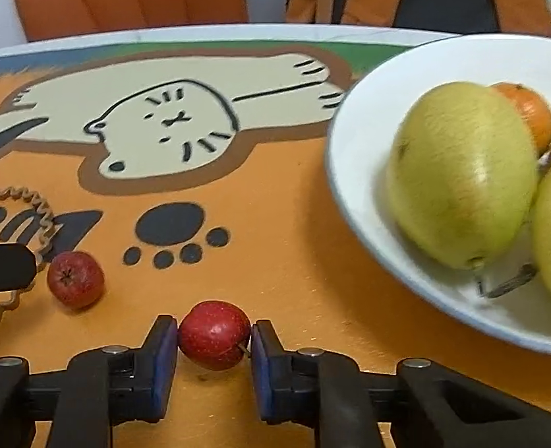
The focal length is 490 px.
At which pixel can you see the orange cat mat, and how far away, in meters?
[309,277], 0.210 meters

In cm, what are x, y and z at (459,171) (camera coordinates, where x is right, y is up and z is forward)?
(6.3, 1.7, 16.0)

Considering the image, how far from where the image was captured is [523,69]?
24.6cm

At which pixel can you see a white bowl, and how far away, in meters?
(355, 145), 0.212 meters

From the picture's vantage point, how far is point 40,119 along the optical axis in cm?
36.4

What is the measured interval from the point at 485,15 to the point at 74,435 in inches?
22.59

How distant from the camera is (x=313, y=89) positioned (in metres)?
0.318

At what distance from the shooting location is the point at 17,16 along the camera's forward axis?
2.836 feet

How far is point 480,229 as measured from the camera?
6.17 inches

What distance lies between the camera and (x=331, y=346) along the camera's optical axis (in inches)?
7.28

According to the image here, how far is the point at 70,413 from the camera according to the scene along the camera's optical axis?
2.72 inches

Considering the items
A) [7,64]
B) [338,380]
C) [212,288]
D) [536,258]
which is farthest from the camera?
[7,64]

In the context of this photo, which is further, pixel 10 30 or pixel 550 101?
pixel 10 30

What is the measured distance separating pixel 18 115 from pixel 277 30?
23.8 centimetres

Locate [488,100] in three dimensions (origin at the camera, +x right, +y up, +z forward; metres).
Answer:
(0.081, 0.045, 0.168)

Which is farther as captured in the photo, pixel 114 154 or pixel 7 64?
pixel 7 64

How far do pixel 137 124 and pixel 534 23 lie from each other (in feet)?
1.479

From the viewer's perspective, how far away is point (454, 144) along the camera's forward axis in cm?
16.3

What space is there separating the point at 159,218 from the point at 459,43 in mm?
194
